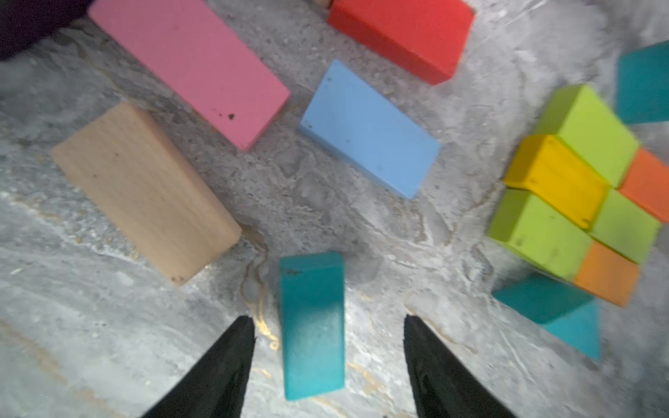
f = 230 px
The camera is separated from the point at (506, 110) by 13.2 cm.
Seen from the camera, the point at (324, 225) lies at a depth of 11.6 cm.
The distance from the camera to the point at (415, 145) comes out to 10.6 cm.
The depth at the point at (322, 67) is 10.5 cm.
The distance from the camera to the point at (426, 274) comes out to 13.4 cm.
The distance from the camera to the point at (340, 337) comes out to 10.9 cm.
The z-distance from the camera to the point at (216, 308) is 10.9 cm.
